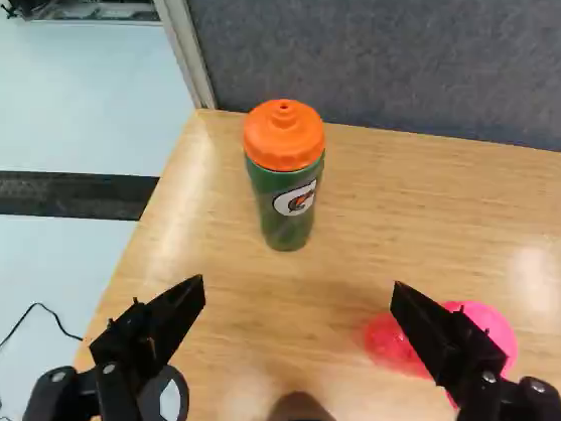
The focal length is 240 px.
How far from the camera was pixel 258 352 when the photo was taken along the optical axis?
0.295 m

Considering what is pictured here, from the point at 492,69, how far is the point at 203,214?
20.94 inches

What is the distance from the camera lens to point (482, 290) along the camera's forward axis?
32.1 cm

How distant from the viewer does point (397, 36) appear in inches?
14.95

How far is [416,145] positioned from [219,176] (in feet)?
1.256

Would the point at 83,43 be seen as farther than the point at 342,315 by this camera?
Yes

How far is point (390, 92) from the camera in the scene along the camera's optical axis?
450 mm

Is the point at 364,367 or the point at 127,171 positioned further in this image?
the point at 127,171

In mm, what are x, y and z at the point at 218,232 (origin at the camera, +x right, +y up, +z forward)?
(-99, -35, 385)

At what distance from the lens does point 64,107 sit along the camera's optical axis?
5.598ft

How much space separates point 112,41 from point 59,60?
0.412 meters

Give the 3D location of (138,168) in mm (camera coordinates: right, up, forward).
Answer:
(-789, 229, 1411)

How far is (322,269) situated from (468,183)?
31.8 cm

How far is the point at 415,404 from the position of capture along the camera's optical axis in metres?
0.258

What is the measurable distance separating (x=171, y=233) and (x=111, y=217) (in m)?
1.101

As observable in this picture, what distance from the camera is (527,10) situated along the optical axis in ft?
1.036

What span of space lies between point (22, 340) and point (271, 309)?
4.287ft

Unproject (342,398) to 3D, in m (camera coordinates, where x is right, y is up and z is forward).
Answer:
(0.075, -0.226, 0.265)

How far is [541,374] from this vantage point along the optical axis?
26.4 centimetres

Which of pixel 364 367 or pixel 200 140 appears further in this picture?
pixel 200 140

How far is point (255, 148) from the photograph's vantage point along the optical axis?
19.7 centimetres

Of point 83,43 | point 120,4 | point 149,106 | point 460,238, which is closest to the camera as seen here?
point 460,238

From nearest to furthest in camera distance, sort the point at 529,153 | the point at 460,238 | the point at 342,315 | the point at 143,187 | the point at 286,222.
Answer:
1. the point at 286,222
2. the point at 342,315
3. the point at 460,238
4. the point at 529,153
5. the point at 143,187
